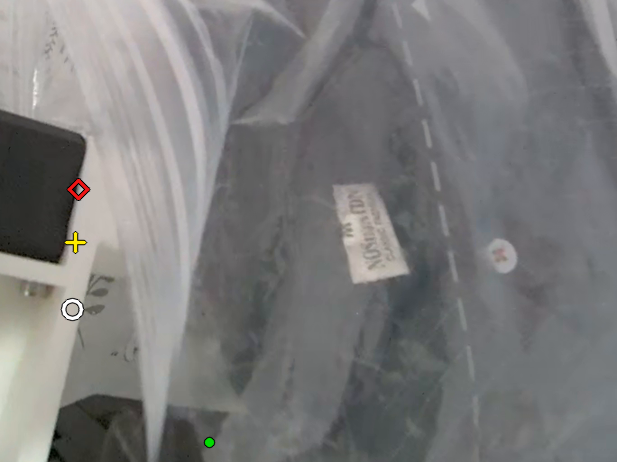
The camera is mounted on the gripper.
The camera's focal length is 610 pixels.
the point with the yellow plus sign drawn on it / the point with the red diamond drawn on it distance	0.012 meters
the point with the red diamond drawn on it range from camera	0.142 meters
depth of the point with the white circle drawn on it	0.145 meters
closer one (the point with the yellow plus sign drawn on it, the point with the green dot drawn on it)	the point with the yellow plus sign drawn on it
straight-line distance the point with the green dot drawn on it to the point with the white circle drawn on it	0.103 meters
